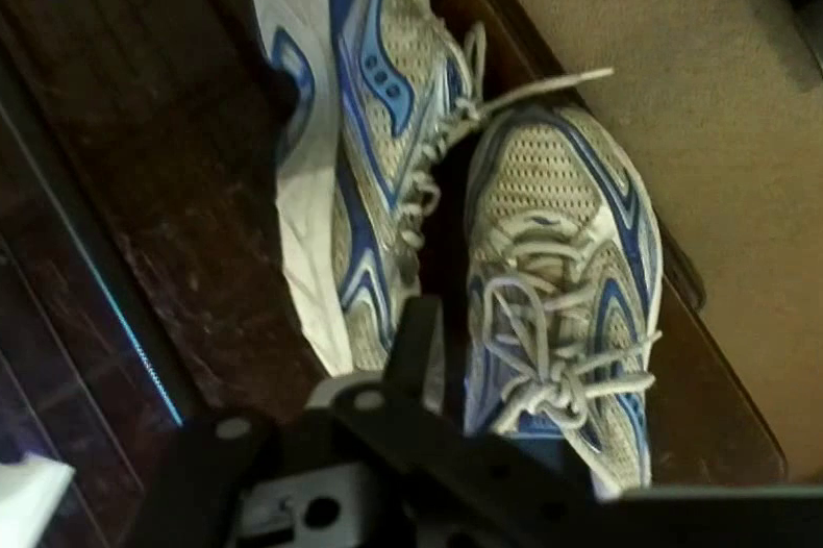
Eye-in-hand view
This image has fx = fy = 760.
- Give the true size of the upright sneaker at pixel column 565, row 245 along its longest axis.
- 172 mm.
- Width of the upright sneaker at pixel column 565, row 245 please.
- 103 mm.
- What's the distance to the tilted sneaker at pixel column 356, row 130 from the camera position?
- 390 mm.
